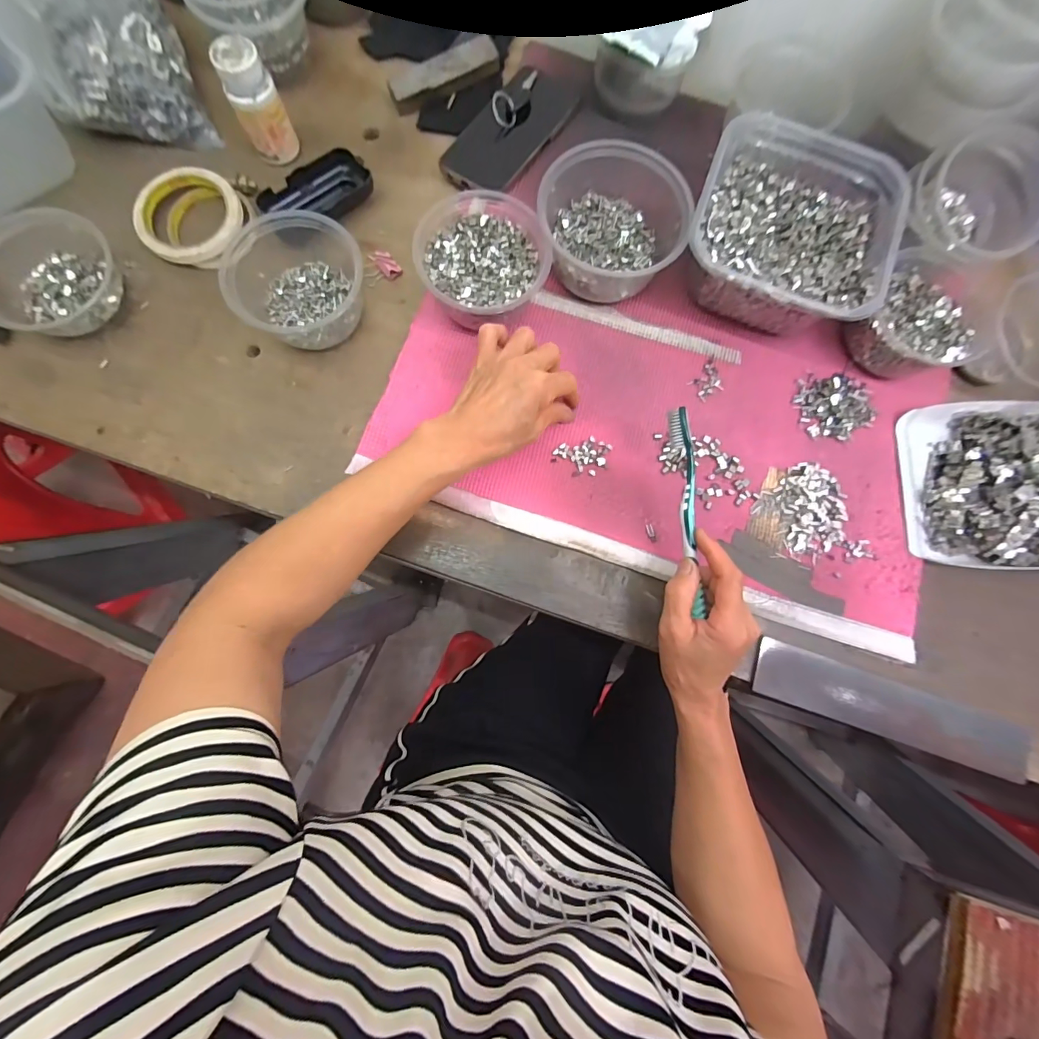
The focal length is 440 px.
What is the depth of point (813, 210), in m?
0.378
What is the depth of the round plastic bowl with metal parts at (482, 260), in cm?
40.2
